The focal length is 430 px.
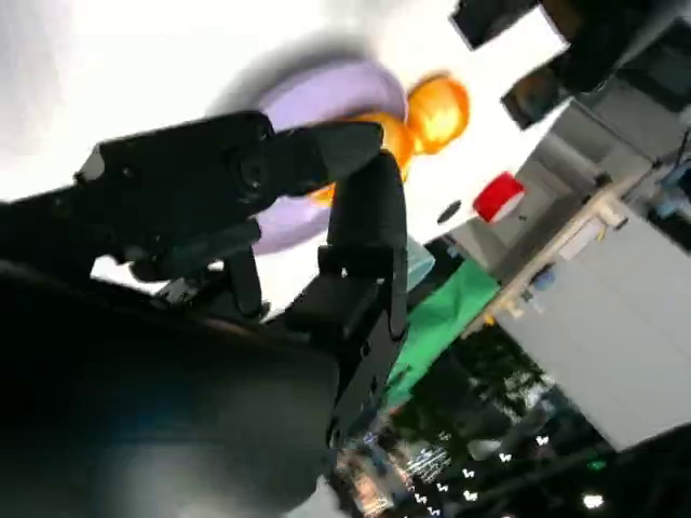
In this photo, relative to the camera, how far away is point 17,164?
0.22m

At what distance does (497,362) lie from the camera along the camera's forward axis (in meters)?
4.67

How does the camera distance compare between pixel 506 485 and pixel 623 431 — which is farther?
pixel 506 485

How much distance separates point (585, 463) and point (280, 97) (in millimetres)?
5432

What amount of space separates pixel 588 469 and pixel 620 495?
0.33 meters

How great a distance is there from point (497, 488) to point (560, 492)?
667 mm

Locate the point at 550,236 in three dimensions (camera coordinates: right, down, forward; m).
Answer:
(1.001, -0.127, 2.065)

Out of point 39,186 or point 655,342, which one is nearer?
point 39,186

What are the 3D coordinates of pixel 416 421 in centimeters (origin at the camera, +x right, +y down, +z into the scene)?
(58.8, 132.9, 352.9)

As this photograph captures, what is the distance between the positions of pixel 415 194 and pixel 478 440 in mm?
2312

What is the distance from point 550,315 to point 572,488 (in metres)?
3.15

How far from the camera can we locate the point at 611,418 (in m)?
2.57

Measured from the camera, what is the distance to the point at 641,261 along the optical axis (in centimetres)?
199.7

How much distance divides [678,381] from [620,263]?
69.8 centimetres

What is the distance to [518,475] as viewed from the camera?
15.748 ft

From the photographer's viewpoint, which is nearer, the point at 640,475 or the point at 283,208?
the point at 283,208

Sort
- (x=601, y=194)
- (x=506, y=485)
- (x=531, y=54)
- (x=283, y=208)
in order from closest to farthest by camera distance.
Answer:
1. (x=283, y=208)
2. (x=531, y=54)
3. (x=601, y=194)
4. (x=506, y=485)

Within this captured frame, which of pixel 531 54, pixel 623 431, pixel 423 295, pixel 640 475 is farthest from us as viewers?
pixel 640 475

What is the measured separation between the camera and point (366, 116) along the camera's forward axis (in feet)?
1.16

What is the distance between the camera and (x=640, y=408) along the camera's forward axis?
7.806 ft

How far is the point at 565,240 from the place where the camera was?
6.579ft

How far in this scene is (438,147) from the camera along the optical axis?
43.0 cm

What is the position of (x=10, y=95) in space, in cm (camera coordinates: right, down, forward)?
(-15.2, -7.6, 19.0)
